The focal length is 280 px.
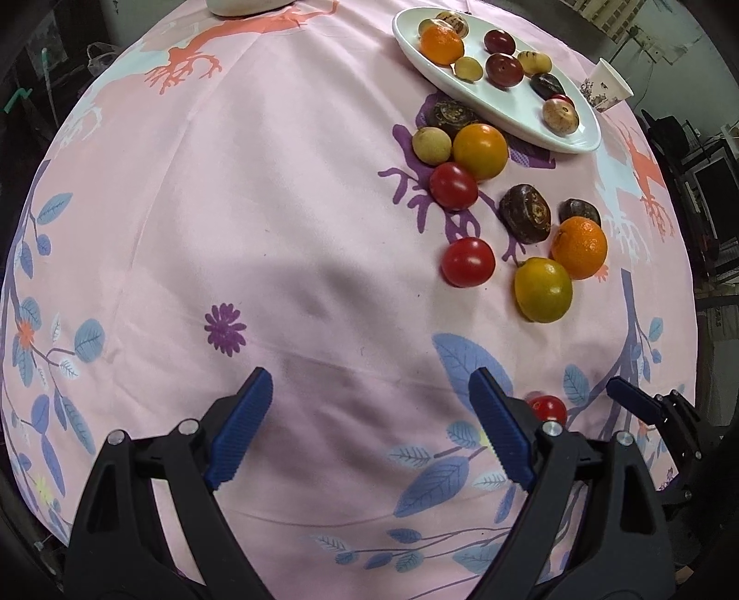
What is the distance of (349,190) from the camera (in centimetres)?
16.8

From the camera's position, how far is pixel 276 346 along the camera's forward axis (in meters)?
0.14

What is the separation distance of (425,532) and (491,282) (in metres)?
0.17

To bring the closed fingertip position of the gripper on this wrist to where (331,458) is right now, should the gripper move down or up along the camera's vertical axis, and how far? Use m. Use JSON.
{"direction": "down", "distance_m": 0.053}

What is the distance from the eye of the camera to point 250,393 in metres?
0.09

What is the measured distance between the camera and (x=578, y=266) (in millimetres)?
159

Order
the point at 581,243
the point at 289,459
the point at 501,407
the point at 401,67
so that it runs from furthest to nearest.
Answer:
the point at 401,67 → the point at 581,243 → the point at 289,459 → the point at 501,407

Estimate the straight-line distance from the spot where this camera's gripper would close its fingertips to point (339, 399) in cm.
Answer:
2.9

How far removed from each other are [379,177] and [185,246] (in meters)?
0.13

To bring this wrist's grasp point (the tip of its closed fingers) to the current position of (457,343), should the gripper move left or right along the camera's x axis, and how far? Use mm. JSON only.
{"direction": "right", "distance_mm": 52}

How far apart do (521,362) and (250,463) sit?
175 millimetres

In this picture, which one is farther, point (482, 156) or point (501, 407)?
point (482, 156)

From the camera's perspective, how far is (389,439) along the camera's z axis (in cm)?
14.0

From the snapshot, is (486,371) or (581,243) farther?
(581,243)

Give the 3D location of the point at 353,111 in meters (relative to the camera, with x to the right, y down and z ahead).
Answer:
(-0.013, -0.137, 0.182)

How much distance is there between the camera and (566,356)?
17.2 centimetres

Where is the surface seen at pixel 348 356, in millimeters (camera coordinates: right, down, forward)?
(-12, 33, 148)

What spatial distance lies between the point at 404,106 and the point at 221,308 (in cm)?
19.8

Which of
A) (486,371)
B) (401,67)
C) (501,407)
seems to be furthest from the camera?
(401,67)

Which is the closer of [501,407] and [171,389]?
[501,407]

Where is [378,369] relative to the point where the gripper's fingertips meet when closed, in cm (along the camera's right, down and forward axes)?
(0.5, 0.6, 1.9)

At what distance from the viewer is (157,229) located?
0.14 m

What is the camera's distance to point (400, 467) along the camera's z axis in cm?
13.4

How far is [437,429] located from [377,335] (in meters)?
0.07

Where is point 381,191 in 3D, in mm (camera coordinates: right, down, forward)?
(8, -64, 171)

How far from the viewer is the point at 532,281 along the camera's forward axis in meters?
0.15

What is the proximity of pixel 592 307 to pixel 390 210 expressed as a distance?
0.19 m
